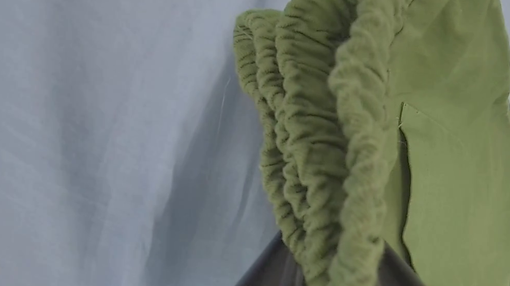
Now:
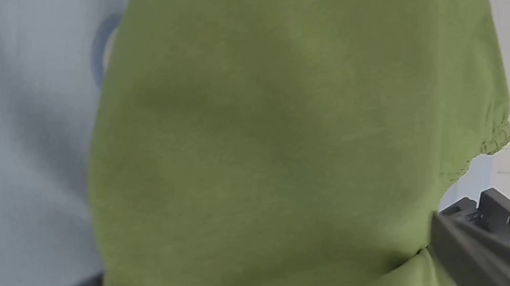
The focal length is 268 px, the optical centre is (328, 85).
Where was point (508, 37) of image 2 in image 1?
out of view
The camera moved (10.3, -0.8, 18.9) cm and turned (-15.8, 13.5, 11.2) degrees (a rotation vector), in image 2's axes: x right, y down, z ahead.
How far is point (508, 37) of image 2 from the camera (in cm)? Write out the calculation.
Match in image 1: out of view, so can't triangulate
Depth by eye ≈ 73.1 cm
